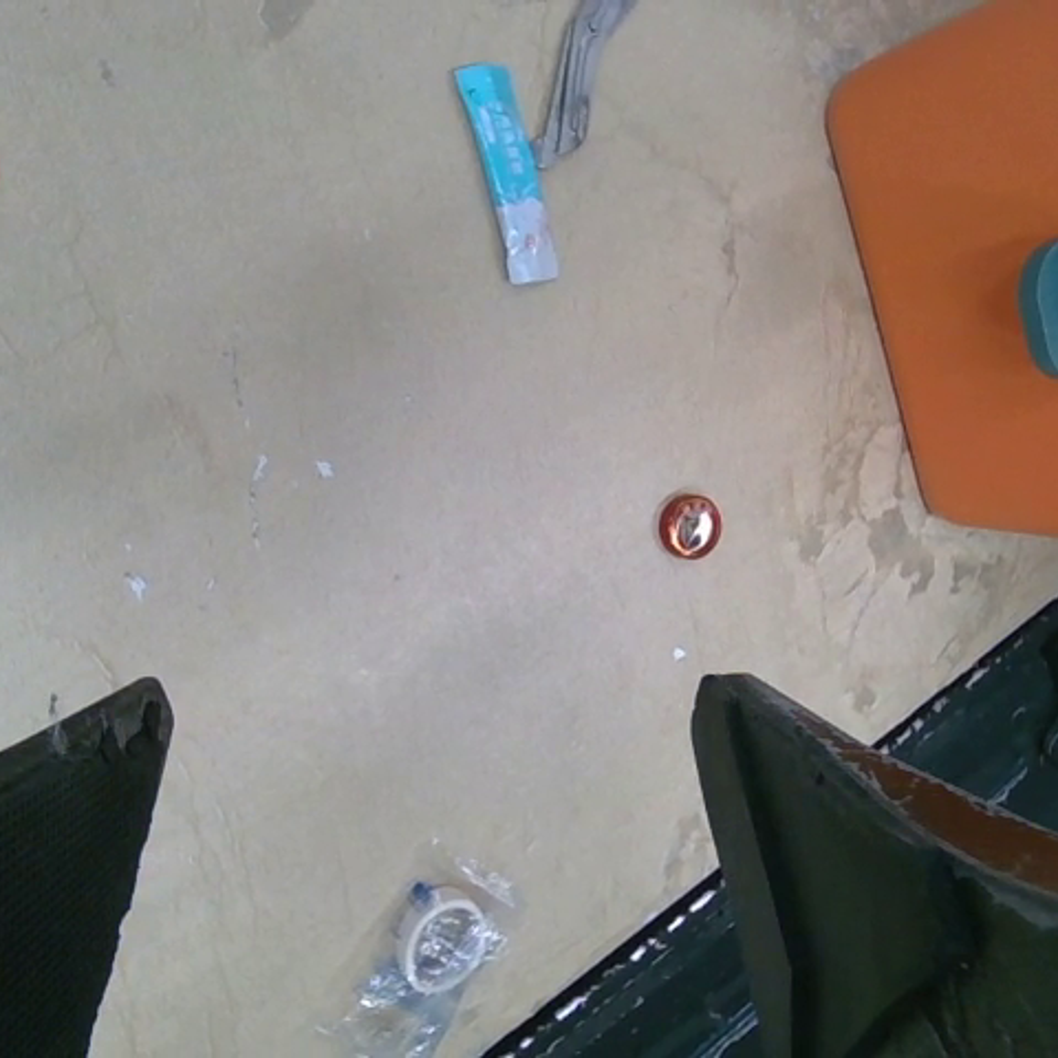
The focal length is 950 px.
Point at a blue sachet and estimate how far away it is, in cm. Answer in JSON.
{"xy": [503, 175], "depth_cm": 33.2}
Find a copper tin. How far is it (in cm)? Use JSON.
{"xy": [688, 527], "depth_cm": 38.0}
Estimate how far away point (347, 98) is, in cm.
31.4
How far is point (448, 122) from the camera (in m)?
0.329
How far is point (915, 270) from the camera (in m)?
0.383
